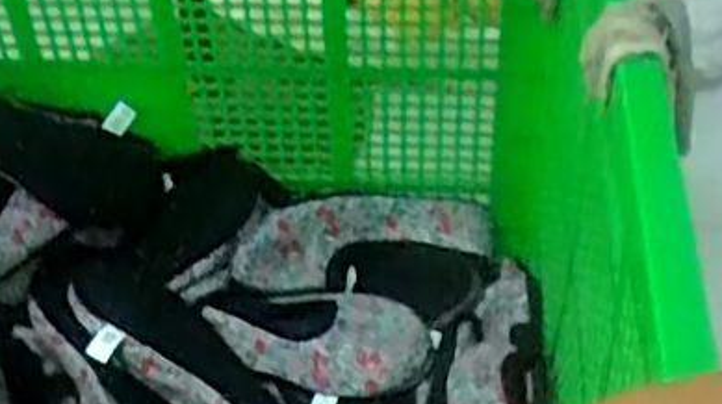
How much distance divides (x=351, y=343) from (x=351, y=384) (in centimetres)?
3.7

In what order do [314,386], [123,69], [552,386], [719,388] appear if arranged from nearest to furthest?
1. [719,388]
2. [552,386]
3. [314,386]
4. [123,69]

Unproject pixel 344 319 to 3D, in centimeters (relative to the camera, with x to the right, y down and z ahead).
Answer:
(-1.6, 10.9, 100.9)

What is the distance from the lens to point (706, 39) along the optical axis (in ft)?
4.94

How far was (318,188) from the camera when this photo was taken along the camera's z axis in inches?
47.43

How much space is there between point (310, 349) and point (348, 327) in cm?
4.2

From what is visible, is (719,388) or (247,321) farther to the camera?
(247,321)

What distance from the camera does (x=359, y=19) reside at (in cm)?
110.2

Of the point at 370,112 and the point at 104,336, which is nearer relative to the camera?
the point at 104,336

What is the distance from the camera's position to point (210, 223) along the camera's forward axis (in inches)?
46.17

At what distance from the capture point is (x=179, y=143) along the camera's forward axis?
120.7 cm

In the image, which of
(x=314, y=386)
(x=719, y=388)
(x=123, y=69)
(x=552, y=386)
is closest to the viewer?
(x=719, y=388)

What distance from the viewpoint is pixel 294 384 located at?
101.9cm

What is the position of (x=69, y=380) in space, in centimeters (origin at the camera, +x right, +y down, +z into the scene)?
(-28.8, 17.7, 106.4)

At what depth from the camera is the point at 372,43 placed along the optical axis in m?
1.12

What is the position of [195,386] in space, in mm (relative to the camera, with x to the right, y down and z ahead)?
(-146, 164, 958)

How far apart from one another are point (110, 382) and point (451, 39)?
0.48 m

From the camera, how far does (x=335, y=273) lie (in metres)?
1.08

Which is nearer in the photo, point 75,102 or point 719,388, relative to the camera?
point 719,388

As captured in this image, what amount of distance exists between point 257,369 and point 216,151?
253mm

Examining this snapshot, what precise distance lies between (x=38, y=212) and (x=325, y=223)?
29.4 cm

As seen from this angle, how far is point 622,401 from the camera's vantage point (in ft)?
1.17
